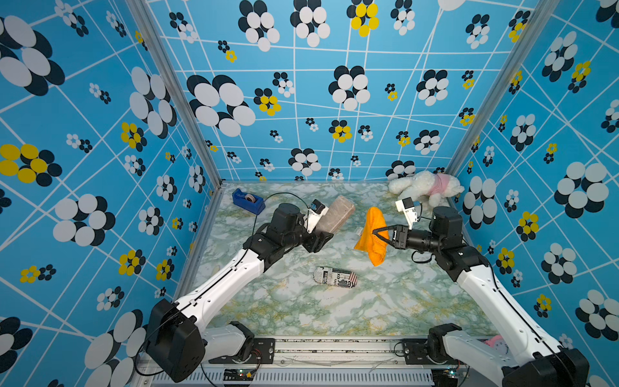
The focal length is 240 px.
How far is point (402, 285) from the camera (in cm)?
89.0
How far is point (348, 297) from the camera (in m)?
0.865
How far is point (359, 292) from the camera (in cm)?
87.7
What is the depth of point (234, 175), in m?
1.244
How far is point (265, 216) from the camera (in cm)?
109.1
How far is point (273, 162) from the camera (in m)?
1.183
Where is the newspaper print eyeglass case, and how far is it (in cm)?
(340, 277), 87.1 cm
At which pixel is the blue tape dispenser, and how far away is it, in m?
(250, 203), 1.072 m
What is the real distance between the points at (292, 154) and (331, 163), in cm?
20.3
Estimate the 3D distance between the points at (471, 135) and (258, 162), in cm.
96.5
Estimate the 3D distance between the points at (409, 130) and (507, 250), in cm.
59.7
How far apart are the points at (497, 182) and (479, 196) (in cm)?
11.4
